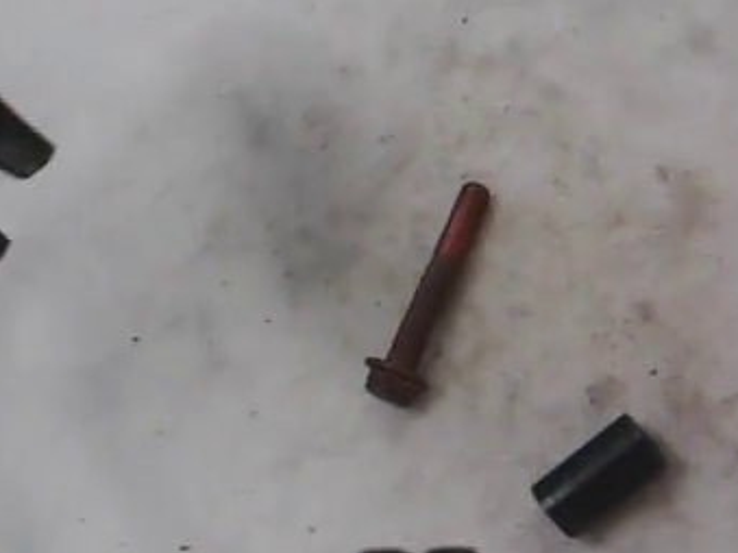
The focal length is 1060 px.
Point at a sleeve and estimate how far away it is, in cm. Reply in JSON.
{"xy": [597, 475], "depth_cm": 28.0}
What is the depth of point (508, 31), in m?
0.348
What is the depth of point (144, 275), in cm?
38.2
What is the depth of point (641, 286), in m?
0.305
